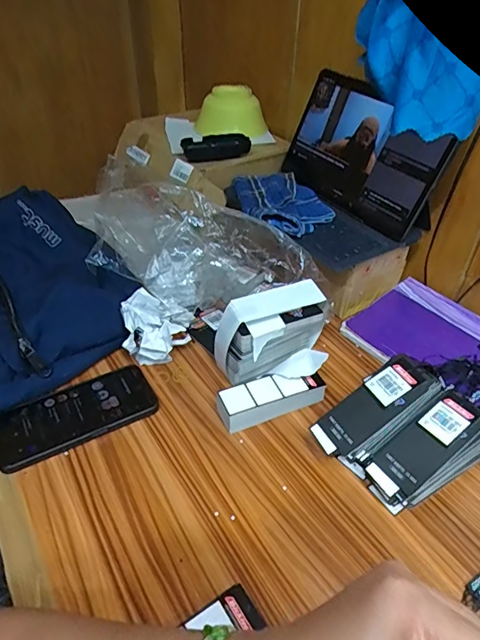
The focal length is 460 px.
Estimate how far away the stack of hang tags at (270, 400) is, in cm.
52.4
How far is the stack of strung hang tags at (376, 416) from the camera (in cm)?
47.7
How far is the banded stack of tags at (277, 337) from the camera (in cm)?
55.9
